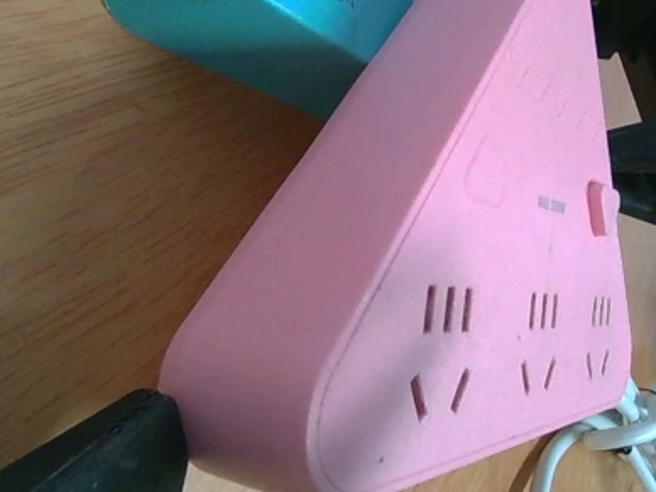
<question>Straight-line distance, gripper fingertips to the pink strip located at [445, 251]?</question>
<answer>about 28 millimeters</answer>
